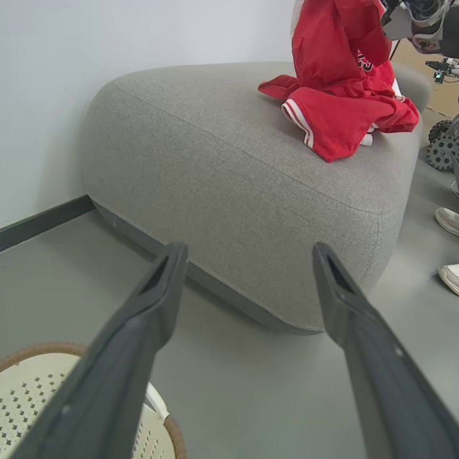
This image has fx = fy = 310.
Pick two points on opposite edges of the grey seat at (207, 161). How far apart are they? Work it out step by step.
Actual span ≈ 53.5 cm
Endpoints: (89, 107), (393, 248)
Span in the image = √((393 - 89)² + (248 - 107)²) = 335 px
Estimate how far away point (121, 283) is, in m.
0.59
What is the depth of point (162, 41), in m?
0.62
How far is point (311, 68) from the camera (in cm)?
45.5
